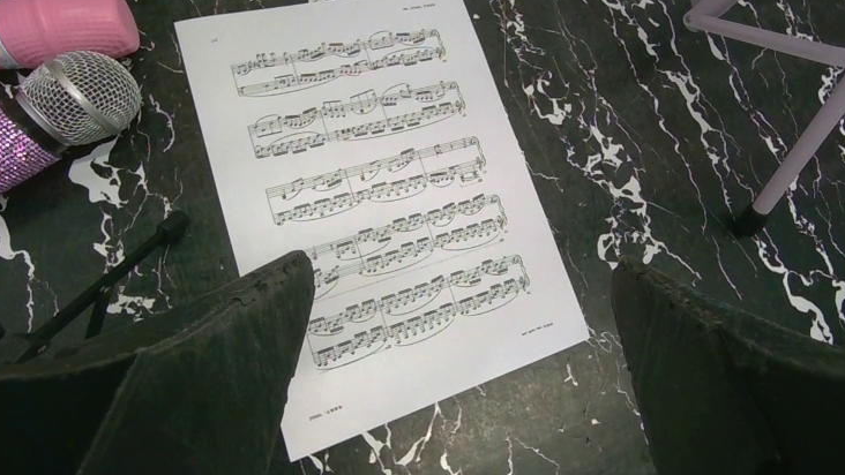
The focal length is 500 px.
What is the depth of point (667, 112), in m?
0.42
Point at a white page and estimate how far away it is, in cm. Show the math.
Position in the image: (397, 193)
Edges: (330, 1), (440, 399)
Span in the image = √((440 − 330)² + (399 − 1)²) = 413 px
Physical span ≈ 29.4 cm
Depth = focal length × physical span ÷ span in the image = 500 × 29.4 ÷ 413 = 35.6 cm
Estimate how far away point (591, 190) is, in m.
0.39
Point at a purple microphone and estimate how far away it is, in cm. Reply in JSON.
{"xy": [75, 106], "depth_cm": 26.9}
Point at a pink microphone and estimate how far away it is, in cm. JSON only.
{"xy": [47, 22], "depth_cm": 27.9}
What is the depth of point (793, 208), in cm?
43.0
